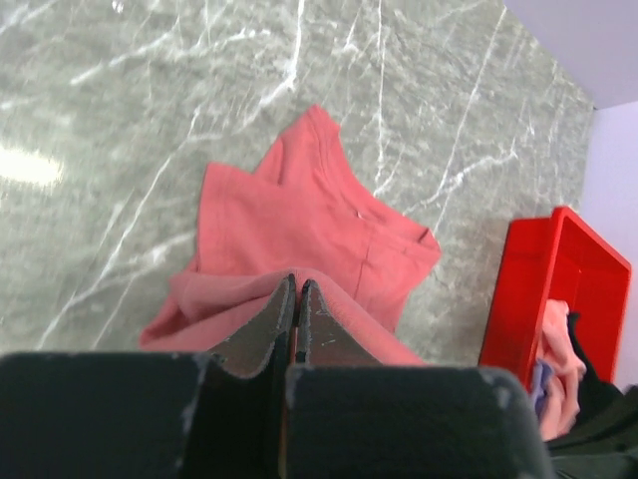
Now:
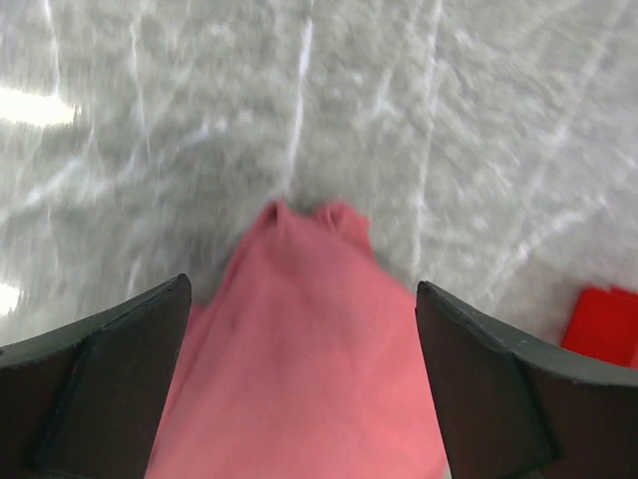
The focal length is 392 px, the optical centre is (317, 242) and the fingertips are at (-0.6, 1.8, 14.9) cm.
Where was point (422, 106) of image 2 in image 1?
[375, 51]
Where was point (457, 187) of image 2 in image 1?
[404, 113]
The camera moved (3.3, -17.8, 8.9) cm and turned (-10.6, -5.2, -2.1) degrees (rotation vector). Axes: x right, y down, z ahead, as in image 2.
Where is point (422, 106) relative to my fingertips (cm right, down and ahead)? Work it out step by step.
In image 1: (375, 51)
Lens distortion: small
With the camera's turn undone = (375, 51) rotated by (10.6, 5.2, 2.1) degrees = (431, -51)
Shift in y = -51 - 106 = -157 px
Pixels from centre = -51 - 242 = -293 px
Depth = (focal length * move down - pixels from centre * move ahead) / shift = (392 * (-17.8) - (-293) * 8.9) / (-157) = (-6977.6 - (-2607.7)) / (-157) = -4369.9 / (-157) = 27.8 cm
Right of the camera = (x - centre x) * depth / focal length = (422 - 317) * 27.8 / 392 = 7.4 cm
Down from the camera = (y - centre y) * depth / focal length = (106 - 242) * 27.8 / 392 = -9.6 cm
From the fingertips = (right, down, depth) - fingertips = (7.4, -9.6, 27.8) - (-0.6, 1.8, 14.9) = (8.0, -11.4, 12.9) cm
Would the fingertips close on that exact spot? no
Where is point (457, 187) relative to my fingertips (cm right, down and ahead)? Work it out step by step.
In image 1: (404, 113)
Lens distortion: small
With the camera's turn undone = (404, 113) rotated by (10.6, 5.2, 2.1) degrees = (458, 26)
Shift in y = 26 - 187 = -161 px
Pixels from centre = 26 - 242 = -216 px
Depth = (focal length * move down - pixels from centre * move ahead) / shift = (392 * (-17.8) - (-216) * 8.9) / (-161) = (-6977.6 - (-1922.4)) / (-161) = -5055.2 / (-161) = 31.4 cm
Right of the camera = (x - centre x) * depth / focal length = (457 - 317) * 31.4 / 392 = 11.2 cm
Down from the camera = (y - centre y) * depth / focal length = (187 - 242) * 31.4 / 392 = -4.4 cm
From the fingertips = (right, down, depth) - fingertips = (11.2, -4.4, 31.4) - (-0.6, 1.8, 14.9) = (11.8, -6.2, 16.5) cm
Would the fingertips close on that exact spot? no
